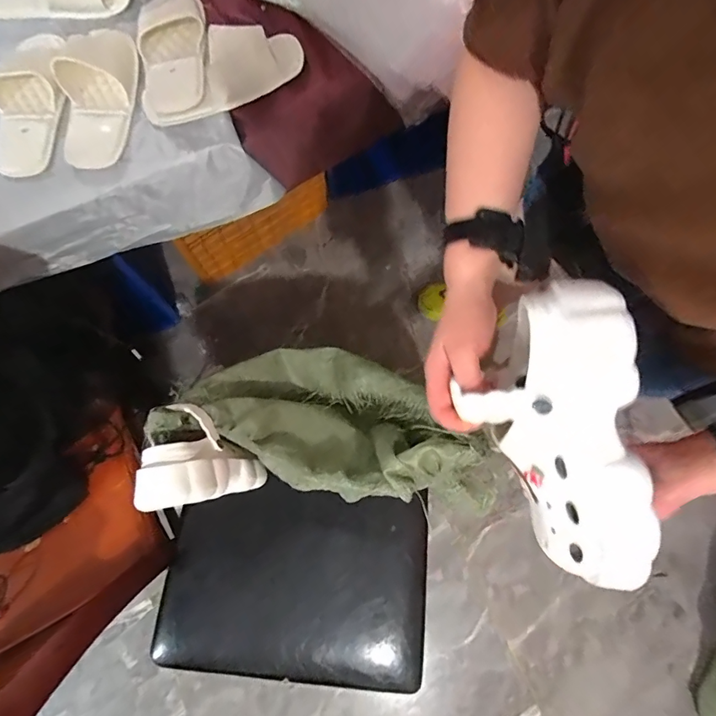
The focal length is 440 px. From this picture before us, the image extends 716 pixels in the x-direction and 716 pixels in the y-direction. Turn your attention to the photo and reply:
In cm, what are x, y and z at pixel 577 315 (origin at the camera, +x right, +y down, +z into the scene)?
(16.9, -3.3, 33.7)

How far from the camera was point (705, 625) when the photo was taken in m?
1.243

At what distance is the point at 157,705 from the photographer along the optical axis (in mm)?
1172

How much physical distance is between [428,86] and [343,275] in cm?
74.9

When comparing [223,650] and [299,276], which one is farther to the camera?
[299,276]

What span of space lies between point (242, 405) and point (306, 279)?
84.9cm

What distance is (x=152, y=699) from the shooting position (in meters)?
1.174

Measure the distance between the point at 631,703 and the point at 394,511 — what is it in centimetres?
105.7

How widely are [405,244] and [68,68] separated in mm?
1022

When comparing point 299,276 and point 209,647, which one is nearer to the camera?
point 209,647

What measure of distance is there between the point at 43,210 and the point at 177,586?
68.4 cm

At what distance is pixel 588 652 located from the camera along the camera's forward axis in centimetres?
120.0

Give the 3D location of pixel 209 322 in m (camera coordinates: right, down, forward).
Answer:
(-0.472, -0.113, 1.394)

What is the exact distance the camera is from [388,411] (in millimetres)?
725

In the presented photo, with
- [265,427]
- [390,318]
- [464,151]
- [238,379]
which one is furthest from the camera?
[390,318]

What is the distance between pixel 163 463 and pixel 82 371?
3.164ft

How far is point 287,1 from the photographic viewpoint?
781mm

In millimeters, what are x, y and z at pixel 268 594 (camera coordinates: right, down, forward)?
(-164, 433, 804)

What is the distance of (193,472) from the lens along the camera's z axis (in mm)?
553

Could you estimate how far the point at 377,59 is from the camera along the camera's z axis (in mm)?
824

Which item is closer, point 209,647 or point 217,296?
point 209,647

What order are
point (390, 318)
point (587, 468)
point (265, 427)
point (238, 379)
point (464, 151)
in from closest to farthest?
point (587, 468)
point (464, 151)
point (265, 427)
point (238, 379)
point (390, 318)

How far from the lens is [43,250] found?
761 millimetres
